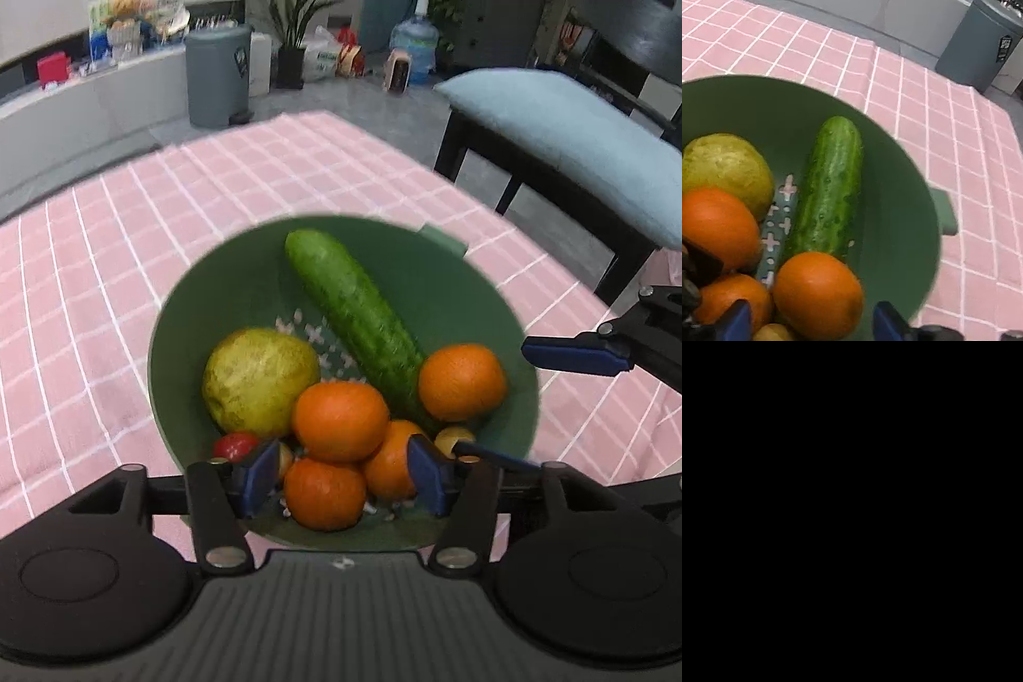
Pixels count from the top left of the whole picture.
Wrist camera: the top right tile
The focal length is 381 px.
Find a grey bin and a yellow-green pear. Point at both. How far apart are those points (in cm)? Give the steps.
Grey bin: at (980, 39), depth ~ 128.3 cm
Yellow-green pear: at (724, 169), depth ~ 22.3 cm
Offset across the image ~ 98.7 cm
Depth offset = 128.3 - 22.3 = 106.0 cm
Total distance = sqrt(offset across the image**2 + depth offset**2) = sqrt(98.7**2 + 106.0**2) = 144.8 cm
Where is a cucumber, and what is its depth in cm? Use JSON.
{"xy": [830, 187], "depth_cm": 23.0}
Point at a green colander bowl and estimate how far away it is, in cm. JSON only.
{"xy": [899, 192], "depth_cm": 25.0}
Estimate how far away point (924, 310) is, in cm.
27.8
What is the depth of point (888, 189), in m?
0.26
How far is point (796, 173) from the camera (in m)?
0.30
